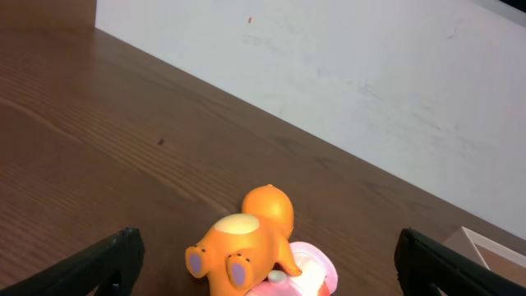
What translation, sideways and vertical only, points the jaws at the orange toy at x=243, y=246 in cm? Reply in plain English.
Needs 1.7 cm to the left and 9.1 cm down to point at the orange toy at x=243, y=246.

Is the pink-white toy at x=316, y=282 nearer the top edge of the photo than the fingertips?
Nope.

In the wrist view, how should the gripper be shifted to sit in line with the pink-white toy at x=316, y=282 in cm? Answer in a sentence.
It needs 4.6 cm to the right and 13.8 cm down.

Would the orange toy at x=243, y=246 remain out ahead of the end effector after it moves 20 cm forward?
nope

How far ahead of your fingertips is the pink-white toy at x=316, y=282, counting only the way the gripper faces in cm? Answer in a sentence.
The pink-white toy at x=316, y=282 is 8.9 cm ahead.

